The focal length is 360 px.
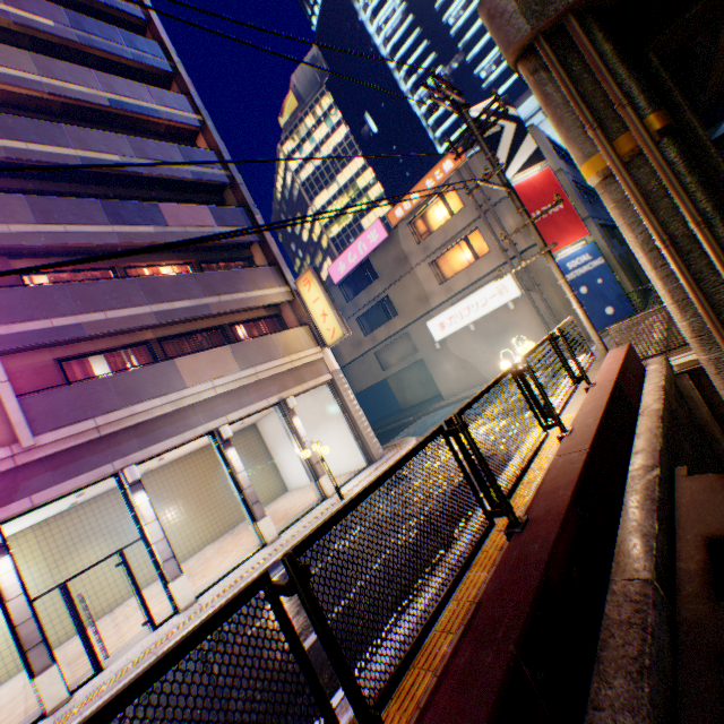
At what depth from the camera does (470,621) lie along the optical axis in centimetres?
279

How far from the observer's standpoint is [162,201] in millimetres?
15961

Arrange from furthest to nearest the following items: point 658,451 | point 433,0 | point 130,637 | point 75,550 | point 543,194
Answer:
1. point 433,0
2. point 543,194
3. point 75,550
4. point 130,637
5. point 658,451

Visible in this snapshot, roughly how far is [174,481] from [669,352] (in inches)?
780

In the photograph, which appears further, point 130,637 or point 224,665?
point 130,637

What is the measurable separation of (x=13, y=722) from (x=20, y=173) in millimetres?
15762

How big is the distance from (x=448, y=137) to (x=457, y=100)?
44.0m

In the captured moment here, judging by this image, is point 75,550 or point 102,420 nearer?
point 102,420

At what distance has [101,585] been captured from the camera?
1440 centimetres

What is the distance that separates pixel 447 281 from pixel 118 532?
2119 cm

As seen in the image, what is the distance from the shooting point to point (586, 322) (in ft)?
32.3

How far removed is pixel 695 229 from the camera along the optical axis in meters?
6.72

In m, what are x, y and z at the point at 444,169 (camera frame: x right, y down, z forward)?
(4.71, -11.08, 20.80)

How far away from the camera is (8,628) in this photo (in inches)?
492

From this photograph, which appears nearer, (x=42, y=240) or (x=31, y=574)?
(x=42, y=240)

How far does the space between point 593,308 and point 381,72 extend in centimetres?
4972

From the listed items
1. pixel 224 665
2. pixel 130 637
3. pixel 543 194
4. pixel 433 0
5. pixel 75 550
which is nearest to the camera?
pixel 224 665

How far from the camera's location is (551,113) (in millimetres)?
7855

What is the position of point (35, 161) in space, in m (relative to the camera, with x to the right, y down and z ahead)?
(-10.60, -6.52, 11.76)

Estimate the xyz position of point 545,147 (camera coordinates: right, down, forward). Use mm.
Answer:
(10053, -11723, 19797)

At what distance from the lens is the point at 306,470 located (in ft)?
64.5

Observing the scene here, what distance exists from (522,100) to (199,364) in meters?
47.5

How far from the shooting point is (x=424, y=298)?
2389 centimetres
